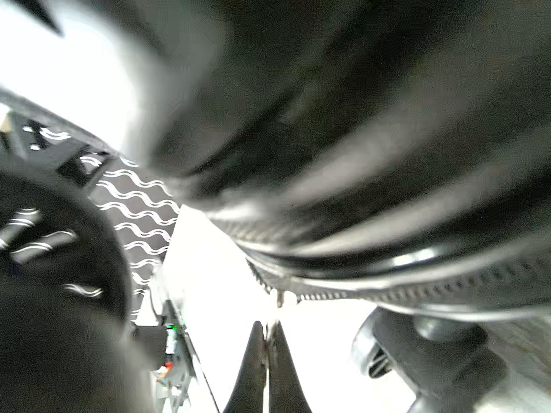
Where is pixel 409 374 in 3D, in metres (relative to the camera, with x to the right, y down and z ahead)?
(0.060, 0.070, 0.105)

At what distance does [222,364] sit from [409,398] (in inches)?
8.95

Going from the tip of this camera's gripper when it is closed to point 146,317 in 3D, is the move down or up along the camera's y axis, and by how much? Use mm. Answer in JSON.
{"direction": "down", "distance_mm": 223}

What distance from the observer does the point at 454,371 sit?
99mm

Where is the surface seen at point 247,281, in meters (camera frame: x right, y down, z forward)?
(-0.036, 0.089, 0.297)

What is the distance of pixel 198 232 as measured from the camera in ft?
1.592

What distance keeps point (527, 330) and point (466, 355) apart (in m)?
0.035

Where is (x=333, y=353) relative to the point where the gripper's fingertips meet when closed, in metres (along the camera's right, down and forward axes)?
(0.046, 0.056, 0.084)

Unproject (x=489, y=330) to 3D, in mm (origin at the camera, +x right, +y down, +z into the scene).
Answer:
(105, 57, 117)

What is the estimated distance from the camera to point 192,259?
1.548ft

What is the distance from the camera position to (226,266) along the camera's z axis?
1.148ft

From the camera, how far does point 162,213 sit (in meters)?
0.662

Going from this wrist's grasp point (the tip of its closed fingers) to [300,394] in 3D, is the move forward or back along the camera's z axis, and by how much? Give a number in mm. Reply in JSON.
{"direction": "back", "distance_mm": 34}

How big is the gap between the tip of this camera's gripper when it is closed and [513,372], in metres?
0.111

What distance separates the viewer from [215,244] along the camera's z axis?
15.86 inches

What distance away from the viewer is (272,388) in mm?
64

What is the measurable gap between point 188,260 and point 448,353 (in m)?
0.471

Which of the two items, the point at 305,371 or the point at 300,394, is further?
the point at 305,371

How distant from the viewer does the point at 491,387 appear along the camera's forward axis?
103mm

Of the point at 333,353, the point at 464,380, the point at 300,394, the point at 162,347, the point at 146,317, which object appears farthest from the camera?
the point at 146,317

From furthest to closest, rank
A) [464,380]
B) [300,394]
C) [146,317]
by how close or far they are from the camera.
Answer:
[146,317] > [464,380] > [300,394]

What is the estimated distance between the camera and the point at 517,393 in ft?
0.345

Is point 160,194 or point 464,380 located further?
point 160,194

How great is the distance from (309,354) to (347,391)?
39 mm

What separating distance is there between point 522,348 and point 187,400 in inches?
14.87

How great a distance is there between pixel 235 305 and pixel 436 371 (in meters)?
0.243
